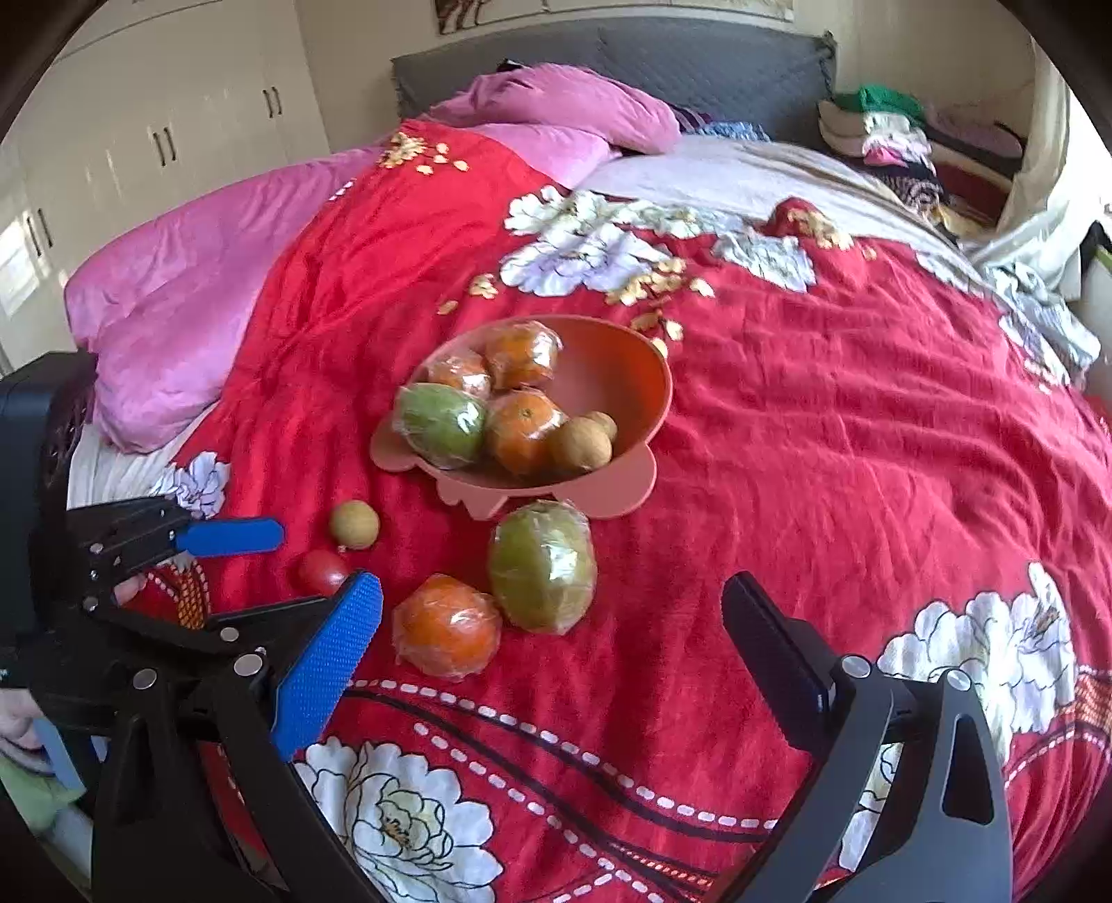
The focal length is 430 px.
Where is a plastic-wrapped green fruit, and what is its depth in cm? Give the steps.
Position in the image: (542, 553)
Edges: (536, 632), (549, 500)
Size in pixels = √((549 - 536)² + (632 - 500)²) = 133 px
Actual size ≈ 5.1 cm
Distance from the camera = focal length × actual size / size in pixels = 430 × 5.1 / 133 = 16.5 cm
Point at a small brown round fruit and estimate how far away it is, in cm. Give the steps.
Position in the image: (581, 443)
Edges: (552, 448), (610, 442)
Size in pixels = √((610 - 552)² + (448 - 442)²) = 58 px
Actual size ≈ 2.6 cm
Distance from the camera = focal length × actual size / size in pixels = 430 × 2.6 / 58 = 19.3 cm
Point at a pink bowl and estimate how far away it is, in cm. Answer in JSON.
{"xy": [608, 368], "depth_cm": 24.8}
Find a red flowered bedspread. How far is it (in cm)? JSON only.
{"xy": [859, 443], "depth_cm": 18.8}
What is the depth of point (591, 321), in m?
0.257
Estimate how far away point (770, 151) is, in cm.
93.6
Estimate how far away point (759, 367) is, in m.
0.234
